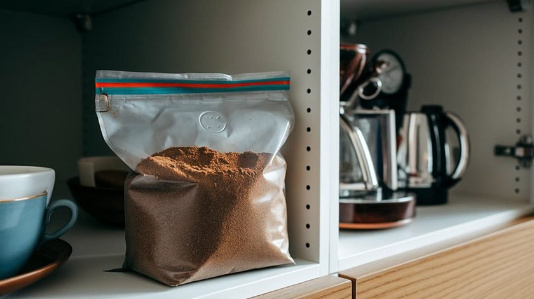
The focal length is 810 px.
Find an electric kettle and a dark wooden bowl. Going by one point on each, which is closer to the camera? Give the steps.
Electric kettle: at (430, 153), depth: about 150.4 cm
Dark wooden bowl: at (100, 202), depth: about 109.9 cm
Depths: 109.9 < 150.4
Closer: dark wooden bowl
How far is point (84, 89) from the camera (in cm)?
157.4
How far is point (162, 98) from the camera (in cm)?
93.7
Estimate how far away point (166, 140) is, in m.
0.91
